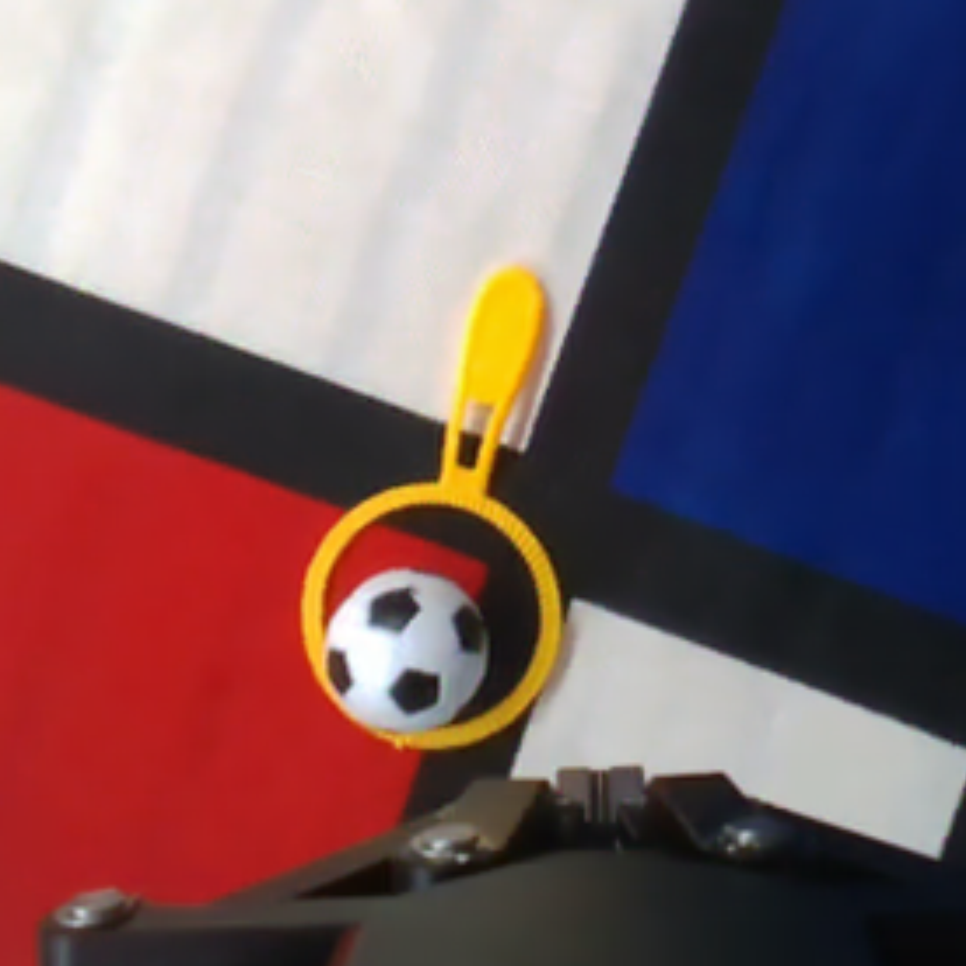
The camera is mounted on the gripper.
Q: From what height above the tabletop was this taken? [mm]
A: Approximately 359 mm
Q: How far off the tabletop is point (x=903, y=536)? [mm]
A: Approximately 0 mm
